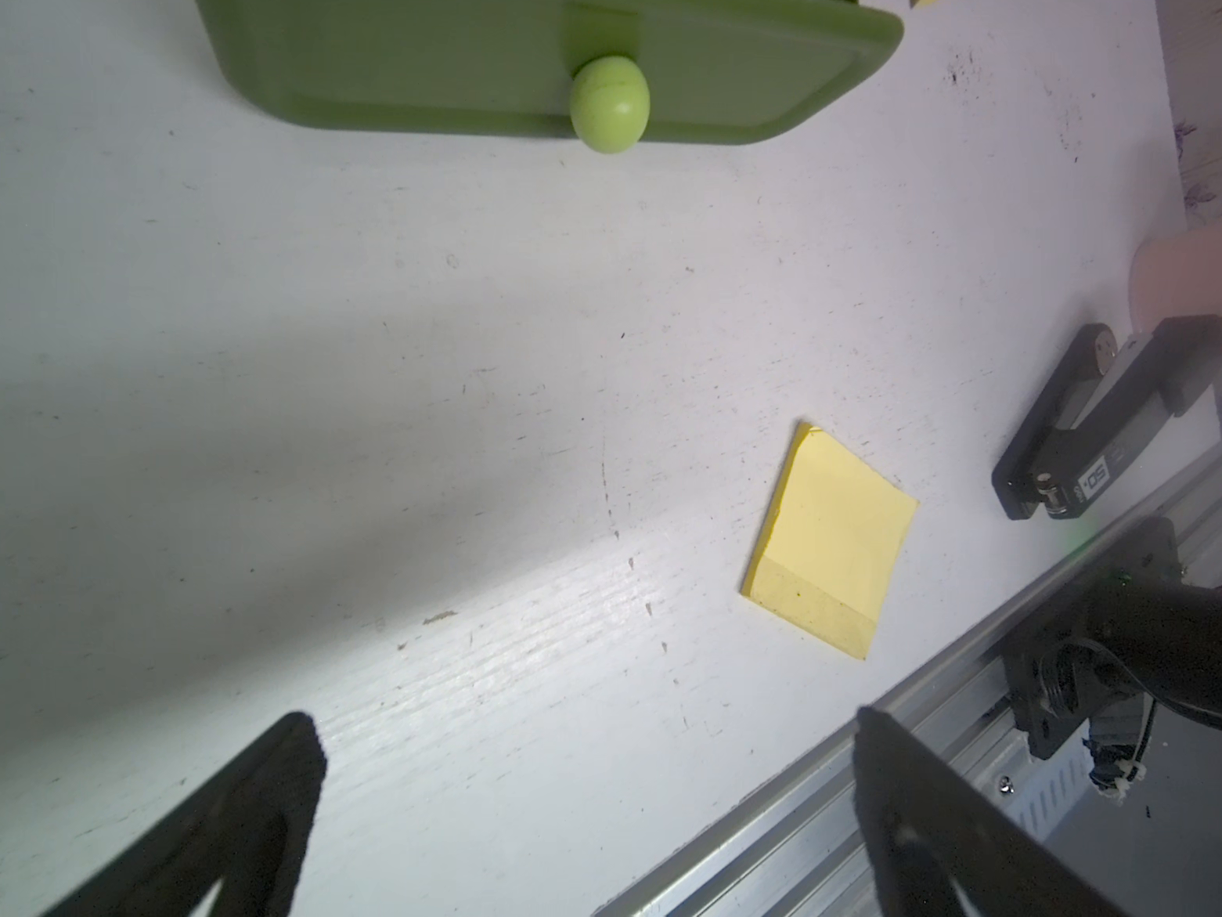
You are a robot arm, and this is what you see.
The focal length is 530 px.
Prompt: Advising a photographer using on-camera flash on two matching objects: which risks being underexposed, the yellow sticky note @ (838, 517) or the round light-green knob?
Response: the yellow sticky note

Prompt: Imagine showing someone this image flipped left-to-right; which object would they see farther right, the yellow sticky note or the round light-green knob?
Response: the round light-green knob

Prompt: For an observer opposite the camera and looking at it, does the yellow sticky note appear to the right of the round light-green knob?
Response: no

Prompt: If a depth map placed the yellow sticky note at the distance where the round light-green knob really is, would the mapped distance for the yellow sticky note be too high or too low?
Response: too low

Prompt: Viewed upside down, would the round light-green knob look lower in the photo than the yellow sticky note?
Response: yes

